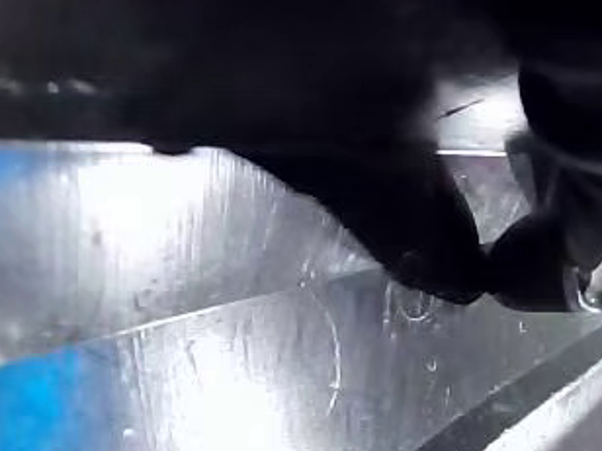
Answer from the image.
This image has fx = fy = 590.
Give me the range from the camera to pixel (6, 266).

~2.6 inches.

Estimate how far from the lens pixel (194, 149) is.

~3.2 inches.

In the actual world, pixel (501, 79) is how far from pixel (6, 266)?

~2.7 inches.

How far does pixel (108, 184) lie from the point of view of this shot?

~2.9 inches.

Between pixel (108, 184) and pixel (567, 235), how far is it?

~2.4 inches.

